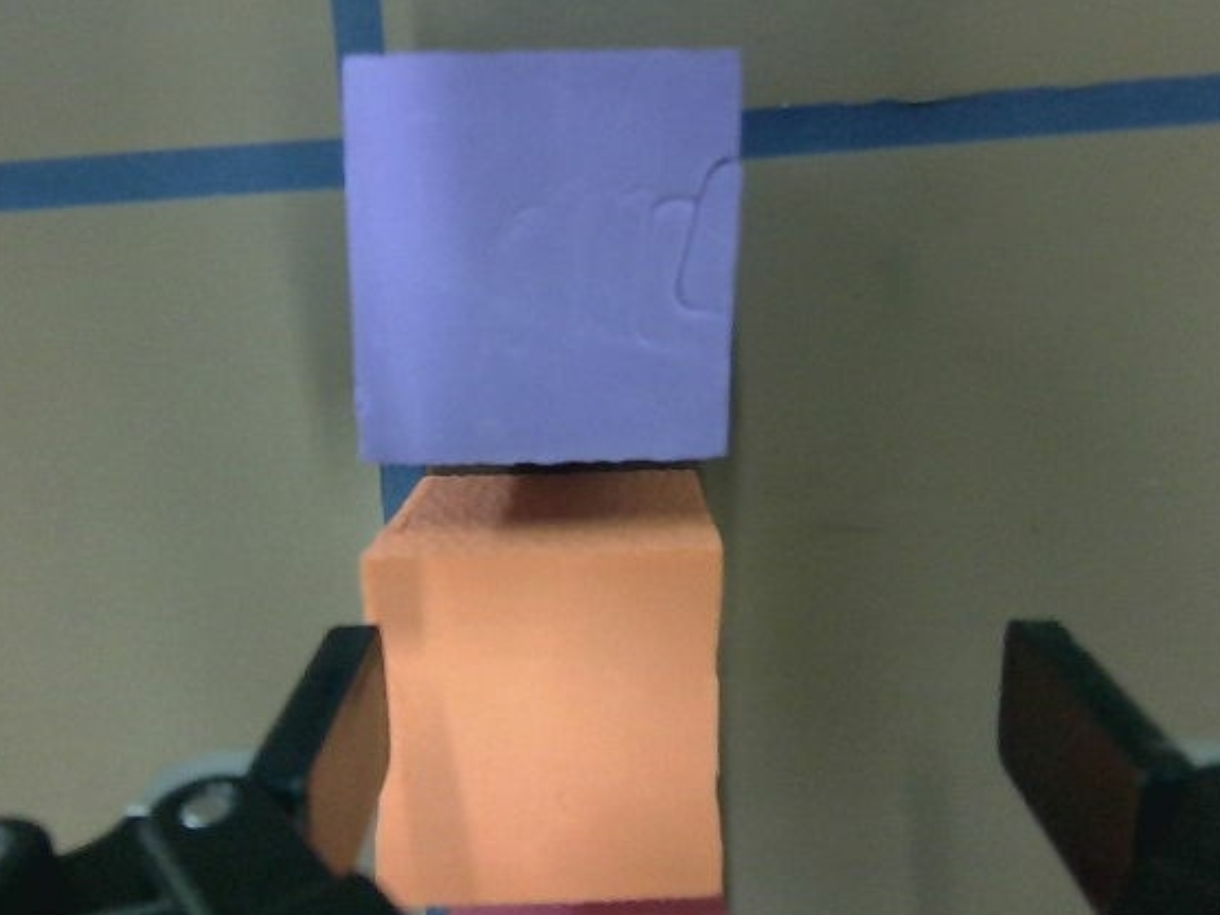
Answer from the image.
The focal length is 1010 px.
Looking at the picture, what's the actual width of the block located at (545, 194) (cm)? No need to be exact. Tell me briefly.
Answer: The block located at (545, 194) is approximately 6 cm in width.
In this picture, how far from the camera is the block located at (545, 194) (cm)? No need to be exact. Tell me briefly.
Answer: In camera coordinates, the block located at (545, 194) has a depth of 15 cm.
